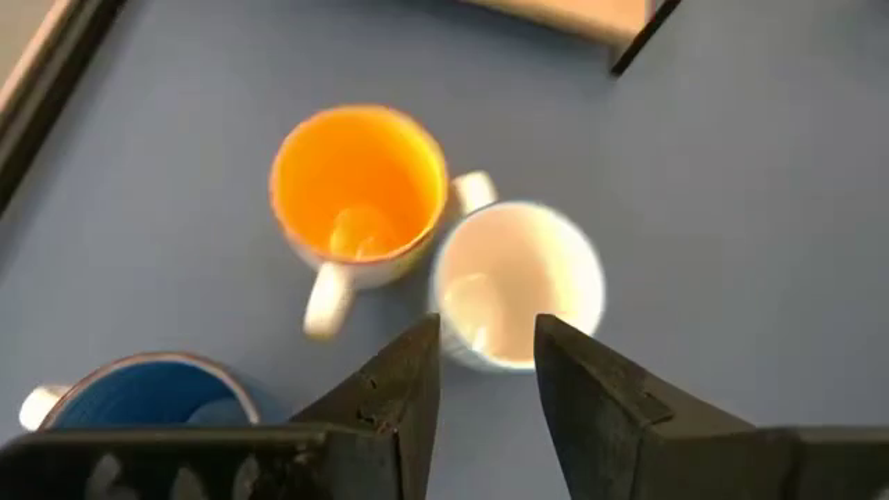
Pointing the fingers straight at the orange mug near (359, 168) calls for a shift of 6.3 centimetres left and 1.3 centimetres up.
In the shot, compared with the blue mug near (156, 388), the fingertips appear higher.
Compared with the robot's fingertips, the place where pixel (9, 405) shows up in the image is lower.
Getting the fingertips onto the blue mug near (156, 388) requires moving 14.8 centimetres left, 7.5 centimetres down and 7.9 centimetres forward.
